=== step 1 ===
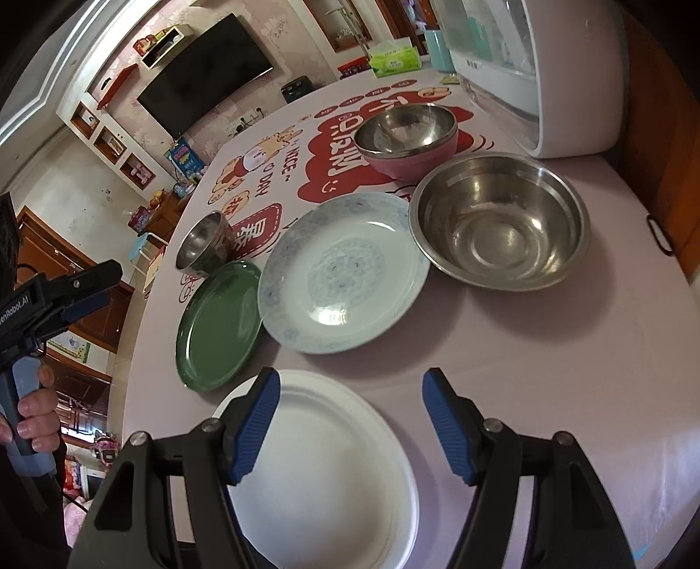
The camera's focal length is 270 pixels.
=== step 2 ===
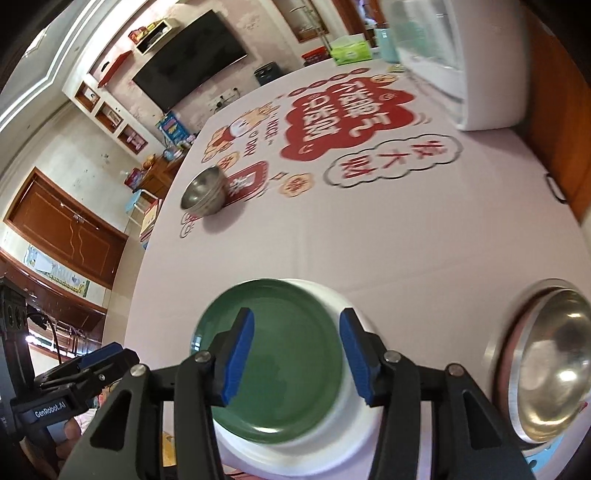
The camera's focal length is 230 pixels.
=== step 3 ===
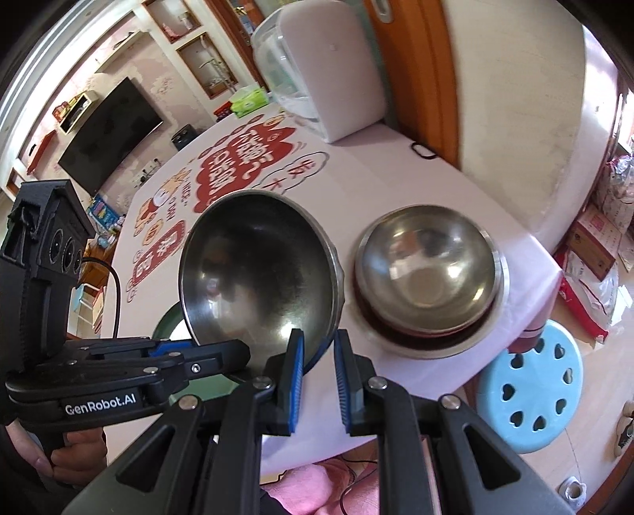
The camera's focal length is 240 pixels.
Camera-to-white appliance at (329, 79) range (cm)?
29.6

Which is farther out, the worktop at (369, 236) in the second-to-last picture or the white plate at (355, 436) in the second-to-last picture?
worktop

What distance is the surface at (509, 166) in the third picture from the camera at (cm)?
20.5

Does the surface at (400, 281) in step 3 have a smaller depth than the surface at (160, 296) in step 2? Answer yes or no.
Yes

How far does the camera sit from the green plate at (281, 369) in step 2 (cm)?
20.5

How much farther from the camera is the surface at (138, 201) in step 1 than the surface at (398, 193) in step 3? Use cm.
176.5

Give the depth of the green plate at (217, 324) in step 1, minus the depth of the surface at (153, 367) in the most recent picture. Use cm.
23.0

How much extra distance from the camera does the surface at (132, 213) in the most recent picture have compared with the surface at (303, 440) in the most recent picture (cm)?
53.2

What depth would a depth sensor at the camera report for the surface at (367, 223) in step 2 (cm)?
26.1

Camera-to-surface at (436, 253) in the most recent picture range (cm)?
19.2

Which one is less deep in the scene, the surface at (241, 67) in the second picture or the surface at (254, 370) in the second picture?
surface at (254, 370) in the second picture

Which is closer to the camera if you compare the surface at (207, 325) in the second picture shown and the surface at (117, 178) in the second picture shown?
surface at (207, 325) in the second picture shown

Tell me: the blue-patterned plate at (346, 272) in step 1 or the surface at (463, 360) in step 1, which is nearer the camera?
surface at (463, 360) in step 1

